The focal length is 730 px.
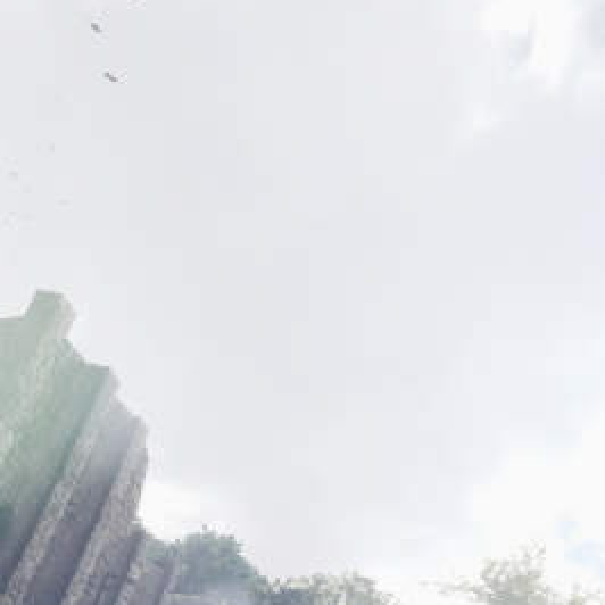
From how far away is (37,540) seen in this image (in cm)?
2837

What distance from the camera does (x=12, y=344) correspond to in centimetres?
2821

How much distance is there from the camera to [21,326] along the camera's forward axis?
94.3ft

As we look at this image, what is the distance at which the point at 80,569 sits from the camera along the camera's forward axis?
31.6 meters

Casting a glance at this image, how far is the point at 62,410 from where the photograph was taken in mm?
30295

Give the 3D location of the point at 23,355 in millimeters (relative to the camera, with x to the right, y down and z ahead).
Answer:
(-10918, 2251, 27734)

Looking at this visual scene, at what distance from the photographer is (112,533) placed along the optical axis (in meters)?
34.9

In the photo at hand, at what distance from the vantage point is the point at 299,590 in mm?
9586

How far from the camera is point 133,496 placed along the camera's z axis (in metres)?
36.7

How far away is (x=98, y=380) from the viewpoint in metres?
32.7
